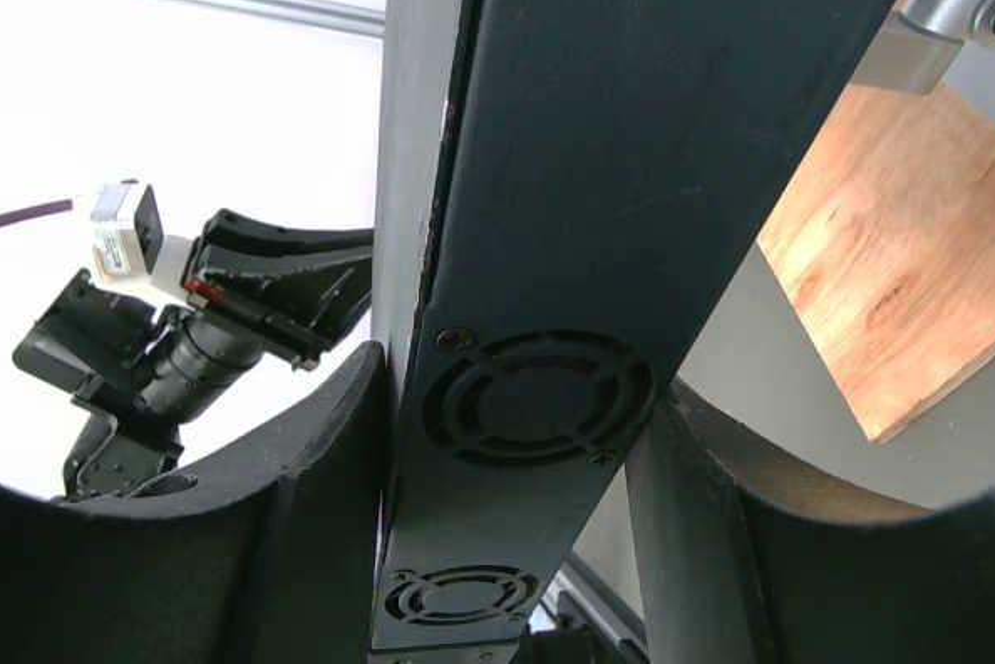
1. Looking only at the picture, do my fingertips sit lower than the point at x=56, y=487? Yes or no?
no
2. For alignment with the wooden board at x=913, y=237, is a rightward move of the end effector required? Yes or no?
yes
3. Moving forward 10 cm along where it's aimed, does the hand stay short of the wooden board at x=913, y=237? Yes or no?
yes
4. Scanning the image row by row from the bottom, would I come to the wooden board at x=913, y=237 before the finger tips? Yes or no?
no
